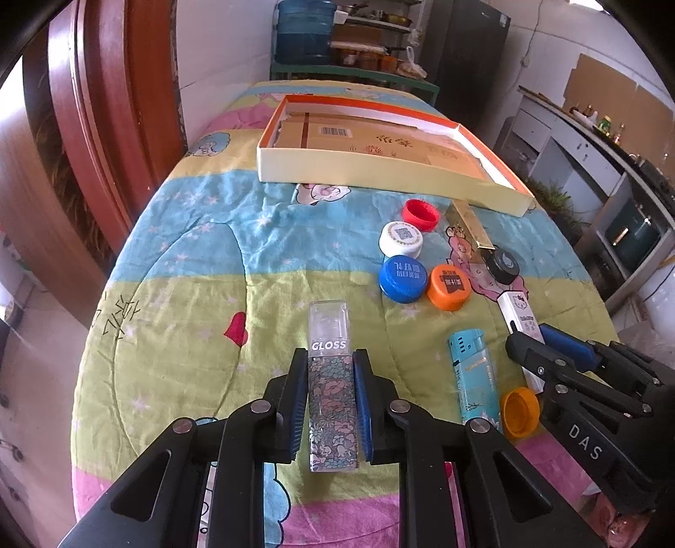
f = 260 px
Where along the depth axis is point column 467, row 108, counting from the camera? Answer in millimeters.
About 1691 mm.
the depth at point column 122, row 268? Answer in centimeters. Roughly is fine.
About 14 cm.
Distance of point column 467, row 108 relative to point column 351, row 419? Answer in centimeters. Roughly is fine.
About 260 cm.
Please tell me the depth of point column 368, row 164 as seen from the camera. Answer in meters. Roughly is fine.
About 0.20 m.
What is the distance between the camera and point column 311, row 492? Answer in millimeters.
About 89 mm.
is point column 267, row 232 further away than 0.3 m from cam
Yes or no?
No.
